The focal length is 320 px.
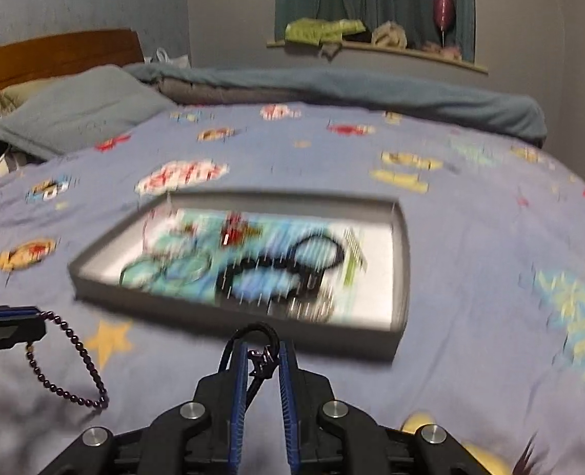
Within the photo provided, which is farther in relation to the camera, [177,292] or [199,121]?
[199,121]

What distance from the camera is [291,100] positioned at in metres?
1.164

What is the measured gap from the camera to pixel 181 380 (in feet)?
0.603

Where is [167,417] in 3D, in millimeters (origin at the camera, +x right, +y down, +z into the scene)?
(-32, 46, 68)

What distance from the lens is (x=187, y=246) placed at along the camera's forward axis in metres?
0.329

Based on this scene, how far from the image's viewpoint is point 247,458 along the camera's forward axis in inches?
5.79

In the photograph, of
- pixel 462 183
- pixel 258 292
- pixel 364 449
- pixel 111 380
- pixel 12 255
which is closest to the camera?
pixel 364 449

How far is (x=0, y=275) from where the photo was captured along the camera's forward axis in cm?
27.5

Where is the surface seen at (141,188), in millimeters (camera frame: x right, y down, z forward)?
(-249, -88, 480)

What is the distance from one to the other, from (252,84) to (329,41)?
1.155 meters

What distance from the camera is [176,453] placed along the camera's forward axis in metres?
0.055

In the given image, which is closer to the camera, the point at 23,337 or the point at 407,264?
the point at 23,337

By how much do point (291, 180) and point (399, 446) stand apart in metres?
0.434

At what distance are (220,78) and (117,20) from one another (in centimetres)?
98.6

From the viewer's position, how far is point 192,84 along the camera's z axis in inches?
47.91

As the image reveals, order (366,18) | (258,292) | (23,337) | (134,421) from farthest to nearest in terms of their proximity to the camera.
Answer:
(366,18), (258,292), (134,421), (23,337)

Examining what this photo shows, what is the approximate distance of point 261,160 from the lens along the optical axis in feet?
1.887

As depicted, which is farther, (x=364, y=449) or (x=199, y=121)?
(x=199, y=121)

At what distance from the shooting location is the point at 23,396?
167 mm

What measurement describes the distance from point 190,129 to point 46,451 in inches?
33.70

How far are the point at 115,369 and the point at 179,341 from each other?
5.6 cm

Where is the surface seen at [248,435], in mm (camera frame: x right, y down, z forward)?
(-24, 114, 155)

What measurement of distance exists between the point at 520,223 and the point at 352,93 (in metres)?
0.918
